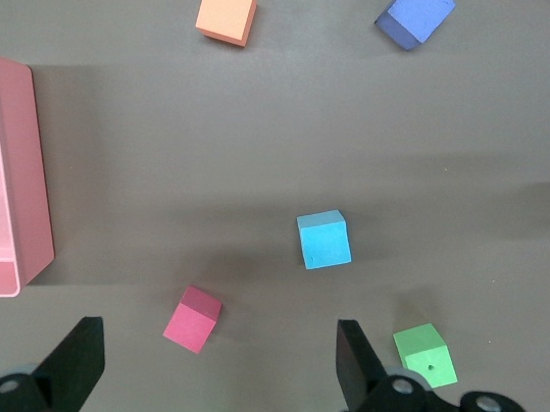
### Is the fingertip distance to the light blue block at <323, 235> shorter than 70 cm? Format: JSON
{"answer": true}

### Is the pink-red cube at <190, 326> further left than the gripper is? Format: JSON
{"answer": true}

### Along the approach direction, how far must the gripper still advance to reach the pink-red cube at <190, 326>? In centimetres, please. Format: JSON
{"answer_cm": 38.3}

